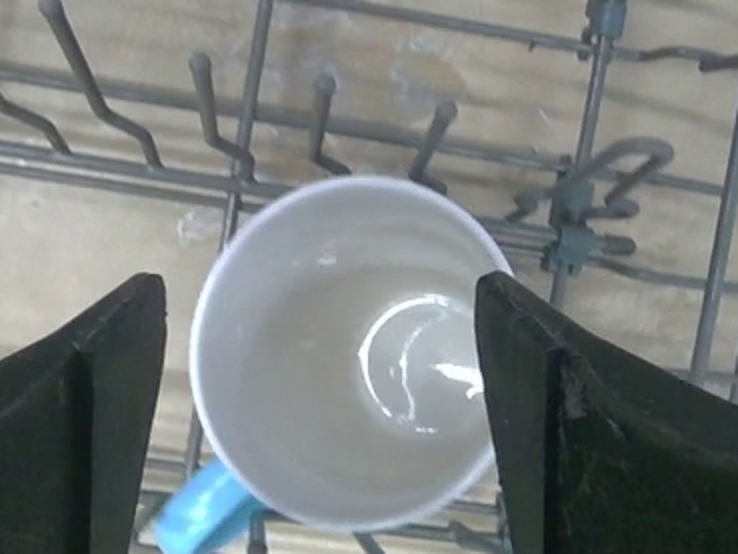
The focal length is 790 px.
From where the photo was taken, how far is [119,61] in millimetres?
265

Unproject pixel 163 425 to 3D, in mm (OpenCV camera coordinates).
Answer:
(-75, 54, 288)

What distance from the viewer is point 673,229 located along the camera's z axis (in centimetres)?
29.6

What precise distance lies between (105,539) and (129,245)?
17.8 centimetres

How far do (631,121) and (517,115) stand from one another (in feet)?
0.140

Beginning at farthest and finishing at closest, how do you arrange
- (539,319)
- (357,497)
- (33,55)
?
(33,55) > (357,497) > (539,319)

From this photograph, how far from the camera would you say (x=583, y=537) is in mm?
95

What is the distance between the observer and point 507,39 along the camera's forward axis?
27.7cm

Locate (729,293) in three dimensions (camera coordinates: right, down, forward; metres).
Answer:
(0.133, 0.005, 0.298)

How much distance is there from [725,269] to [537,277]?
0.208 feet

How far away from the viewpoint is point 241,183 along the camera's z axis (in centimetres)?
26.8

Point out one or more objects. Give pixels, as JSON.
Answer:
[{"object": "blue mug", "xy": [353, 347]}]

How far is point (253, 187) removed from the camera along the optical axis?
10.61 inches

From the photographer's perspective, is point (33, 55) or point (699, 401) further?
point (33, 55)

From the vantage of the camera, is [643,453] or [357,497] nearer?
[643,453]

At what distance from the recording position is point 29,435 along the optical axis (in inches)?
3.27

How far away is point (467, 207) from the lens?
0.937 feet
